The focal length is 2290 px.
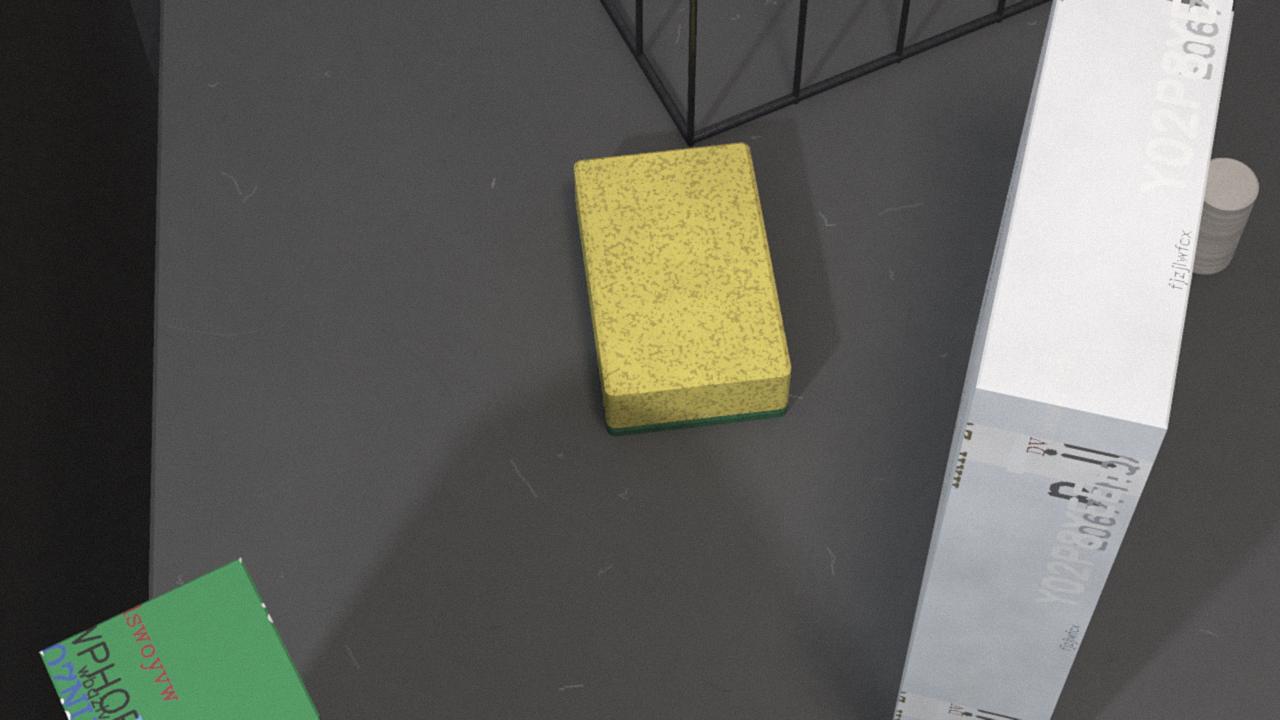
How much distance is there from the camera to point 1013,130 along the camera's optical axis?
1002 millimetres

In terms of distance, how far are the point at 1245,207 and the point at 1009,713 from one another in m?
0.258

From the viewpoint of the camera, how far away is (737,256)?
92.7 centimetres

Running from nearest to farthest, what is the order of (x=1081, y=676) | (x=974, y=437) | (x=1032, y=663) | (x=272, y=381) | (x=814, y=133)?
(x=974, y=437) < (x=1032, y=663) < (x=1081, y=676) < (x=272, y=381) < (x=814, y=133)

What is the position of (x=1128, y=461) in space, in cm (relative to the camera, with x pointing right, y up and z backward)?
(13.2, -2.7, -61.9)

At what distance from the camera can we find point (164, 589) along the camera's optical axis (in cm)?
89.4

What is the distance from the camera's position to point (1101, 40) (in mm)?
664

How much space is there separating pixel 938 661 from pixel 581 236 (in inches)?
10.84

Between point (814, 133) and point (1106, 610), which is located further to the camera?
point (814, 133)

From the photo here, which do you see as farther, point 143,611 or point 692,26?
point 692,26

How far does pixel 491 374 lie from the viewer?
942 millimetres

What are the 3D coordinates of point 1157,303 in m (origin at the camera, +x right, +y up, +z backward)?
(0.140, 0.015, -0.619)

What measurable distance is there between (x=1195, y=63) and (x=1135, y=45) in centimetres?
1.8

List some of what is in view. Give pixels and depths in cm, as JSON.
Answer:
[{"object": "sponge", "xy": [681, 290], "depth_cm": 91.9}]

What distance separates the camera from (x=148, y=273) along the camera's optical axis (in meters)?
1.844

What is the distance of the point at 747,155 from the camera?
37.48 inches

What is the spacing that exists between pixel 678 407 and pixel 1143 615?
19.8 cm

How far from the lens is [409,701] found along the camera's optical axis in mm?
870
